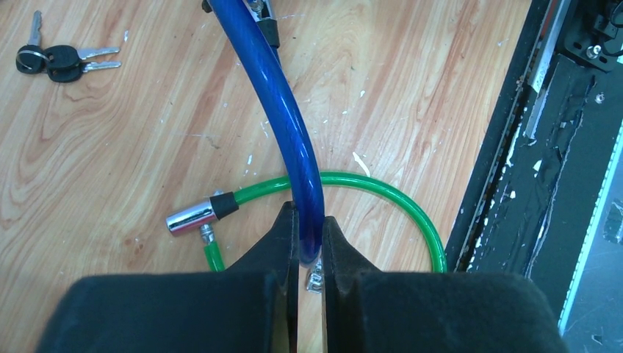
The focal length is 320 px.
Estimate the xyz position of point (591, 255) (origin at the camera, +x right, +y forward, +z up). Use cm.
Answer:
(29.9, 34.2, -8.3)

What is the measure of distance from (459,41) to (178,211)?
0.324 metres

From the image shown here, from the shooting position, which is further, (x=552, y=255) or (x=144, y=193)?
(x=552, y=255)

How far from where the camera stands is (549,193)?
33.8 cm

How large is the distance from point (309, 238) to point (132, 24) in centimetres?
27.0

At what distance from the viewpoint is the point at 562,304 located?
0.334 m

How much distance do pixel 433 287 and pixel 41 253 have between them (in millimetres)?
334

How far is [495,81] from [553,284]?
22.3cm

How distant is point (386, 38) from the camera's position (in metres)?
0.315

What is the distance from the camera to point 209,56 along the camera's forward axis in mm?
287

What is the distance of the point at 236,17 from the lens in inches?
4.23

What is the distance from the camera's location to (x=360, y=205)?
305 millimetres

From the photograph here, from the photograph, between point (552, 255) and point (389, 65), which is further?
point (552, 255)

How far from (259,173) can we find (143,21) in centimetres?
16.8

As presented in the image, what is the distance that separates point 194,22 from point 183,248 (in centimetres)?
20.3

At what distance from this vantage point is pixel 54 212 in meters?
0.262

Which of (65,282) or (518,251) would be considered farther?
(518,251)

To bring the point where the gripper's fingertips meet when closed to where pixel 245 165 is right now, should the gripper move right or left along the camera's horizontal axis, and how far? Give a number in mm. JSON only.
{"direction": "left", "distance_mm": 65}

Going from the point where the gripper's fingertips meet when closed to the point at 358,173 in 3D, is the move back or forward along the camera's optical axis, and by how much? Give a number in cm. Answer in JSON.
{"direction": "forward", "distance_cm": 15.6}

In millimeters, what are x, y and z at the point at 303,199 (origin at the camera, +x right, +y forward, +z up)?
(-5, 121, -8)

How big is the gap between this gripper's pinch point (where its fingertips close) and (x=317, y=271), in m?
0.154

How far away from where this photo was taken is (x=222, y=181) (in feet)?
0.935

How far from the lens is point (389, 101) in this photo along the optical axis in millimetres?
313

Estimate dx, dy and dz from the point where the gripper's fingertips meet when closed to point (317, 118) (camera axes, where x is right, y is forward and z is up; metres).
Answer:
(0.001, 0.152, 0.077)

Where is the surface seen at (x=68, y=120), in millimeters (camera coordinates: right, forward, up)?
(-211, 266, 50)
